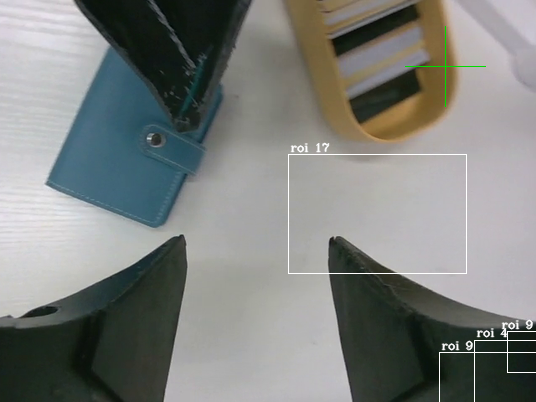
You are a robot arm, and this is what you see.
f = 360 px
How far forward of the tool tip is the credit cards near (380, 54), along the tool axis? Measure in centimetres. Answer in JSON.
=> {"estimate_cm": 17.4}
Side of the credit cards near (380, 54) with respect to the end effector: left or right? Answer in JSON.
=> {"estimate": "right"}
